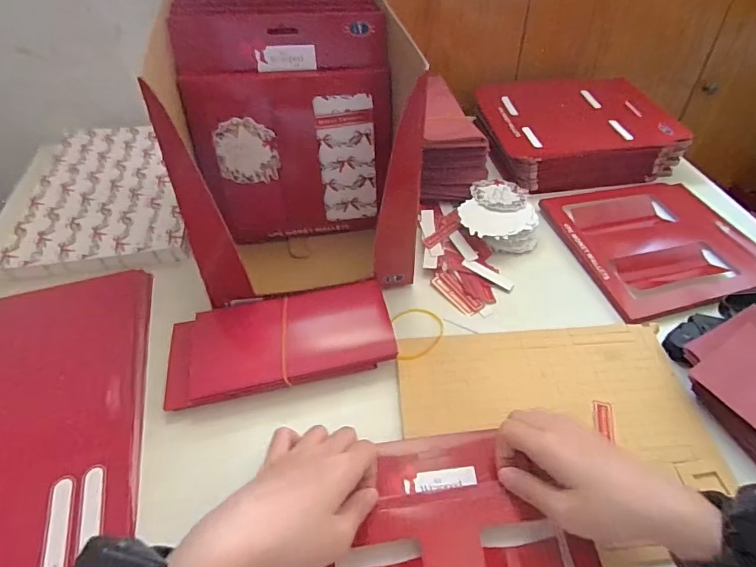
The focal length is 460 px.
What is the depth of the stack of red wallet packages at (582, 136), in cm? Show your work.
Opposite edges: (491, 151), (690, 133)
Physical size ≈ 31.1 cm
Size in the image = √((690 - 491)² + (151 - 133)²) = 200 px
Depth = focal length · physical size / size in the image = 460 · 31.1 / 200 = 71.5 cm
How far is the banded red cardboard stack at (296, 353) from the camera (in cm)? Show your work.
Opposite edges: (167, 365), (390, 318)
Physical size ≈ 20.9 cm
Size in the image = √((390 - 167)² + (365 - 318)²) = 228 px
Depth = focal length · physical size / size in the image = 460 · 20.9 / 228 = 42.2 cm
